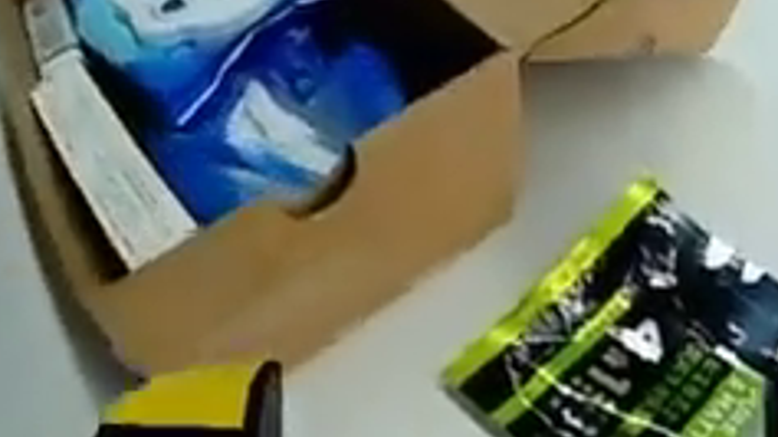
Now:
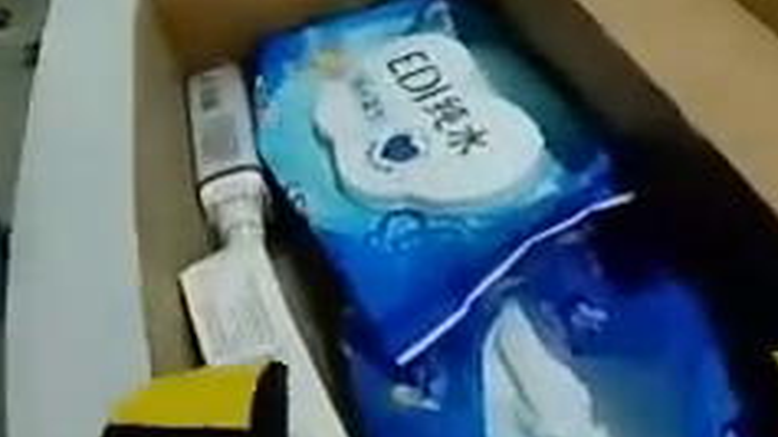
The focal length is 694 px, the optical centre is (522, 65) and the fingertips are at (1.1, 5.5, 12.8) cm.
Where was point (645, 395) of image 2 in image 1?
[342, 107]
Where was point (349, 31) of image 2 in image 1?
out of view
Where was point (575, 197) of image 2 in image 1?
out of view
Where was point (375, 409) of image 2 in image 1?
[164, 149]
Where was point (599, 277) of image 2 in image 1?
[311, 52]
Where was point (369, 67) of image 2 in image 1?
out of view
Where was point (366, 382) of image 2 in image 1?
[157, 139]
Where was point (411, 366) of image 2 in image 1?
[187, 124]
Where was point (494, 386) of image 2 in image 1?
[240, 122]
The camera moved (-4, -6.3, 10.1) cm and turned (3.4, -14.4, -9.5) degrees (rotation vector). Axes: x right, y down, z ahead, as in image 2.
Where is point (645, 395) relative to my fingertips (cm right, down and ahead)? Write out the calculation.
In image 1: (342, 107)
Lens distortion: too large to triangulate
Depth by eye ≈ 17.2 cm
Right of the camera ≈ 3.3 cm
Down from the camera ≈ 9.0 cm
Offset = (right, down, depth) - fingertips = (3.3, 9.0, 17.2) - (1.1, 5.5, 12.8) = (2.2, 3.5, 4.4) cm
Between the fingers? no
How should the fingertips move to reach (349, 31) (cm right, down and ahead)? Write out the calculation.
In image 1: out of view, so can't triangulate
Depth by eye ≈ 32.2 cm
Right of the camera ≈ -8.2 cm
Down from the camera ≈ -1.6 cm
Offset = (right, down, depth) - fingertips = (-8.2, -1.6, 32.2) - (1.1, 5.5, 12.8) = (-9.3, -7.1, 19.4) cm
Between the fingers? no
